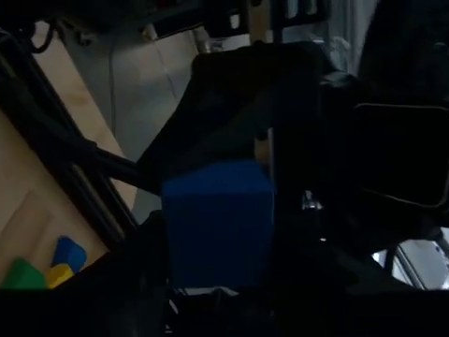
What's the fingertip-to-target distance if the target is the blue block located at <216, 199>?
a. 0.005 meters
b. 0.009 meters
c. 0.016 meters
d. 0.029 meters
d. 0.029 meters
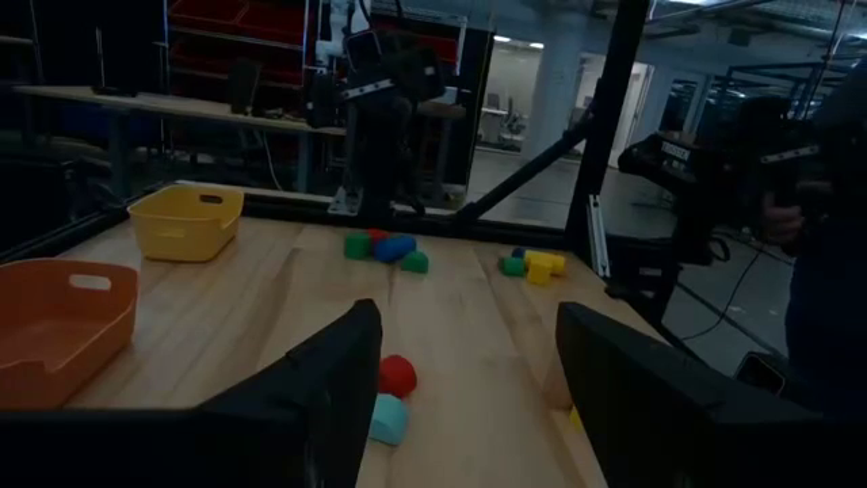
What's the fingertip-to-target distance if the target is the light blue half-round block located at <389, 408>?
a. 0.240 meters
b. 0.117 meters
a. 0.240 meters
